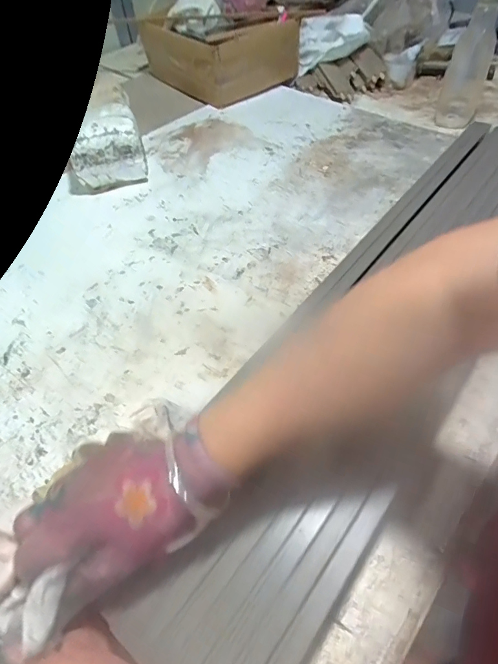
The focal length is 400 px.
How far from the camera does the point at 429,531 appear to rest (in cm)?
35.4

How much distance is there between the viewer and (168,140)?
0.872 m

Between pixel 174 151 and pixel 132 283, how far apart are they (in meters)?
0.402

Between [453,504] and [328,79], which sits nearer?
[453,504]

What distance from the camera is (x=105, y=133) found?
67.4 cm

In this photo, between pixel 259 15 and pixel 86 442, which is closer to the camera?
pixel 86 442

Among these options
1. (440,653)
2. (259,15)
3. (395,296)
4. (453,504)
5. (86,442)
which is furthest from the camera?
(259,15)

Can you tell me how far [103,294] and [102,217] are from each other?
0.195 m

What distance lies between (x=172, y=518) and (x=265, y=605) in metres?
0.099

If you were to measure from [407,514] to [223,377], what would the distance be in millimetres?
231

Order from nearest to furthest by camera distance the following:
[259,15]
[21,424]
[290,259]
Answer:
[21,424] < [290,259] < [259,15]

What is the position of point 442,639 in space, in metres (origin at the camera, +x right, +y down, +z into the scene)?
(0.402, 0.639, 0.836)

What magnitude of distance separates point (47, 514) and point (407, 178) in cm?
74.6

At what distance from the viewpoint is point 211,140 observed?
876mm

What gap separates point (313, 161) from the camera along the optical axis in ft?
2.619

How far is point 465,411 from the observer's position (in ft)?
1.376

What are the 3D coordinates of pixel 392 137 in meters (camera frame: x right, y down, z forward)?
(0.298, -0.405, 0.835)

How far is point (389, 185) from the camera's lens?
72.3cm

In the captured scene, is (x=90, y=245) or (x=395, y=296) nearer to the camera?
(x=395, y=296)

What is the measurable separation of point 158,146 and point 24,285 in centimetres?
44.3

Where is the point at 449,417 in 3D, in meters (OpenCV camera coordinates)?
(0.208, 0.089, 0.416)

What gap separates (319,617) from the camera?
0.285 m

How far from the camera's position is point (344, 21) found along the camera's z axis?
1061 mm
